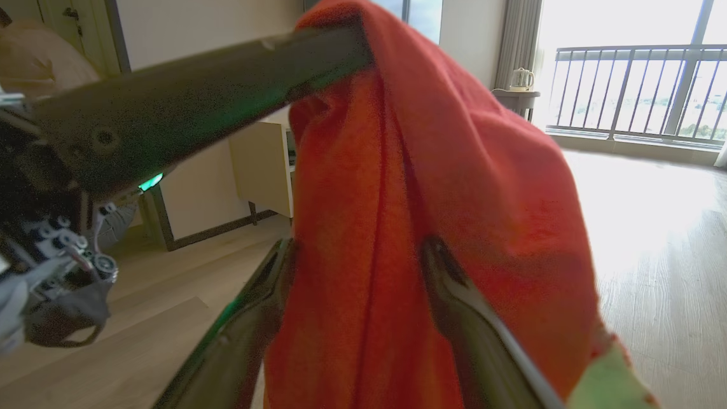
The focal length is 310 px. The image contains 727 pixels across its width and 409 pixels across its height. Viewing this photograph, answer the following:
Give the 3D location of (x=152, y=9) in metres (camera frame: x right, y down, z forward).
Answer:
(-0.775, -0.719, 1.090)

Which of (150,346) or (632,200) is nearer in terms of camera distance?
(150,346)

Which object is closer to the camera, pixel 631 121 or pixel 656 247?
pixel 656 247

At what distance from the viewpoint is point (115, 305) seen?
0.987m

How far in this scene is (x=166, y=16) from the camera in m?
1.125

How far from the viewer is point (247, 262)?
1.237m

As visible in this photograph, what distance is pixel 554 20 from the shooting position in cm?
284.5

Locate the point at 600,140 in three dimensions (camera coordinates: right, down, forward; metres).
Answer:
(2.234, -0.607, 2.968)

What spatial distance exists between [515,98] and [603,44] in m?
0.948

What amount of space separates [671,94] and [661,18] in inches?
25.34

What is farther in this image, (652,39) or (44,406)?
(652,39)

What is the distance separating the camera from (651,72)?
270.2 cm

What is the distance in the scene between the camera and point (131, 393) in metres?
0.703

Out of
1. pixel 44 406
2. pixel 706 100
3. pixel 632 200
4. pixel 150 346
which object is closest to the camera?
pixel 44 406

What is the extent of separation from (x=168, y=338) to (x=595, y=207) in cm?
203.7

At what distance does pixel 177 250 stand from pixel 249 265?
0.371m

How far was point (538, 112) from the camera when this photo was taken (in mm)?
3108

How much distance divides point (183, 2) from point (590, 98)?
3.435m

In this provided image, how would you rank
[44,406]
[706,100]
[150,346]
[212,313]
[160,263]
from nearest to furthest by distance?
1. [44,406]
2. [150,346]
3. [212,313]
4. [160,263]
5. [706,100]

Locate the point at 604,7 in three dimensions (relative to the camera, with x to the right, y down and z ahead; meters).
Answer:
(2.156, -1.762, 2.725)

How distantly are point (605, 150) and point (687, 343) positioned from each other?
270.8cm

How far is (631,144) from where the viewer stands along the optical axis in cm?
283.6

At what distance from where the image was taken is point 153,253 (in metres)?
1.299
